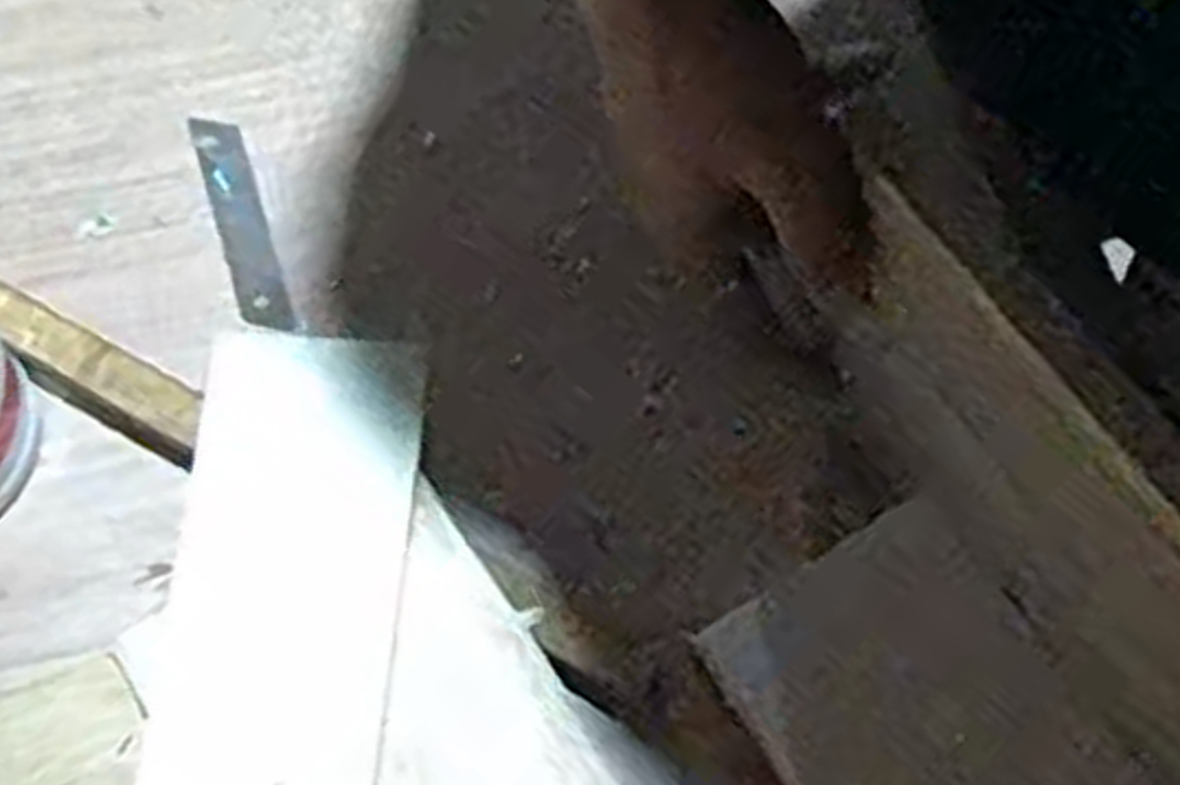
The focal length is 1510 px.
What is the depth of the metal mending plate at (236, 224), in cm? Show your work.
Endpoints: (212, 120), (271, 329)
True span ≈ 7.9 cm
Span in pixels = sqrt((271 - 212)^2 + (329 - 120)^2) = 217 px
Distance = focal length * true span / span in pixels = 1510 * 7.9 / 217 = 55.0 cm
